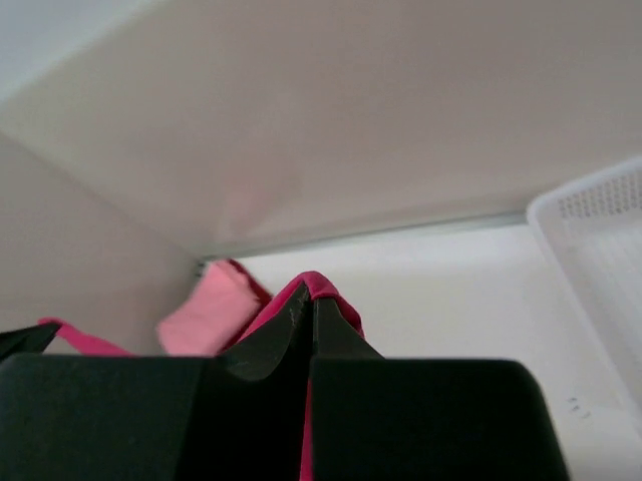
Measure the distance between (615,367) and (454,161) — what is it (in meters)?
0.346

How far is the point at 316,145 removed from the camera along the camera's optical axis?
0.611 meters

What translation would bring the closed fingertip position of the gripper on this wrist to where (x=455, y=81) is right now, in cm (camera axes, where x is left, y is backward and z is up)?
(-15.9, -32.7, 20.9)

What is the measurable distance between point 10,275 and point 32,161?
22.4 cm

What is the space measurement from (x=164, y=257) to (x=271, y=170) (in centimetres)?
49.0

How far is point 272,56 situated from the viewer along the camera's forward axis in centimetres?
47.7

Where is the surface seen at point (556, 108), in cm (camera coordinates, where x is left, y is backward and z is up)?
(-28.6, -49.3, 16.3)

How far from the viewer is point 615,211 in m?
0.576

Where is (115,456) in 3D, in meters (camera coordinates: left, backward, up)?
(0.016, -0.029, -0.016)

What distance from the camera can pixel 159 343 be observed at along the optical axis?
0.970 meters

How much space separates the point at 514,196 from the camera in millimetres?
667

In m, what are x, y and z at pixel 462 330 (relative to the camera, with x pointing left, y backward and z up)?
(-0.214, -0.632, -0.149)

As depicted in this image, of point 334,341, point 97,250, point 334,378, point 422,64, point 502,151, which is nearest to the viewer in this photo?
point 334,378

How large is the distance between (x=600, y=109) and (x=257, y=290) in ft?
2.239

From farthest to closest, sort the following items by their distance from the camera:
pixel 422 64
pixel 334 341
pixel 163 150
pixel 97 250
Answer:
pixel 97 250, pixel 163 150, pixel 422 64, pixel 334 341

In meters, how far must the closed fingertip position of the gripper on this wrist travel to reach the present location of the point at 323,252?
0.709

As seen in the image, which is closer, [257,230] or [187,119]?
[187,119]

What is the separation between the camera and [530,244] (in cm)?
64.8

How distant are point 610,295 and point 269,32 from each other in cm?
57.0

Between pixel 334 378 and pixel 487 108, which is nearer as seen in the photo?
pixel 334 378

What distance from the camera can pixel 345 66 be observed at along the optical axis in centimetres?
47.5

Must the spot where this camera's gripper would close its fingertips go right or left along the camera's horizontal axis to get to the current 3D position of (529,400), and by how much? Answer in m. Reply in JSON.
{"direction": "right", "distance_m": 0.022}

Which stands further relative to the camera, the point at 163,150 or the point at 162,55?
the point at 163,150

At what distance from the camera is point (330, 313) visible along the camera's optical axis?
109 millimetres

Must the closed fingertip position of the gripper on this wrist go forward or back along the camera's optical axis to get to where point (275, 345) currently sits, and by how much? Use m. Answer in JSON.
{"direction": "back", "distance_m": 0.063}

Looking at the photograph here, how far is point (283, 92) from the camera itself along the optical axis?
52.4 centimetres

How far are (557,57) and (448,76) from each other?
11.6 cm
